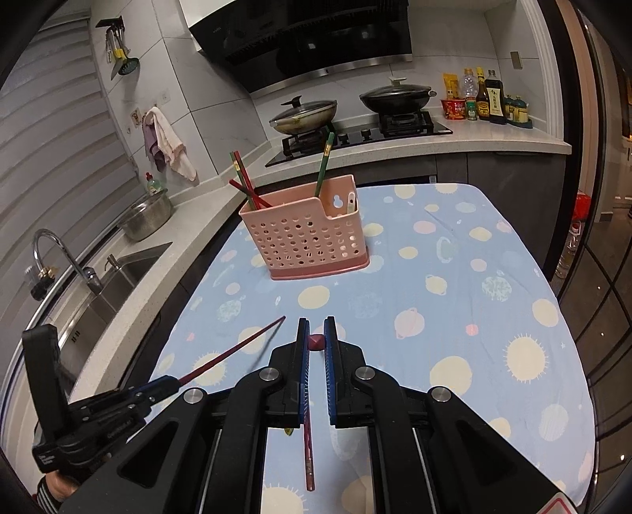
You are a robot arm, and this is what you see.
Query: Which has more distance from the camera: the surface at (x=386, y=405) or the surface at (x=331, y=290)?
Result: The surface at (x=331, y=290)
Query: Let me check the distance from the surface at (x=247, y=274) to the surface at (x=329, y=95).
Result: 1128 mm
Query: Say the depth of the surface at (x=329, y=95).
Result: 1084 mm
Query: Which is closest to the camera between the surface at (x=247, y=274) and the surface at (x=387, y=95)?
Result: The surface at (x=247, y=274)
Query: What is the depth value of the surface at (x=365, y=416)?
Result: 63 mm
